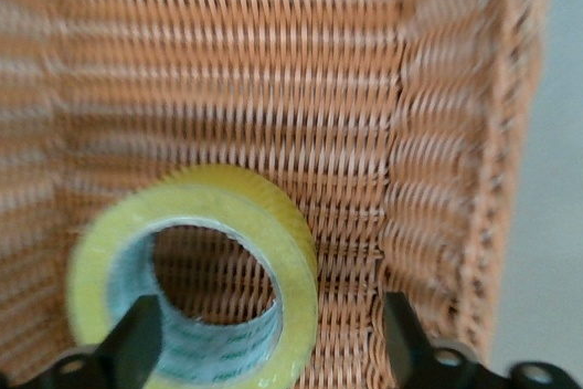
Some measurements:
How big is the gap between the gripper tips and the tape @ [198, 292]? Approximately 3.5 inches
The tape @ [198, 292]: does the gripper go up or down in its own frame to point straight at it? Down
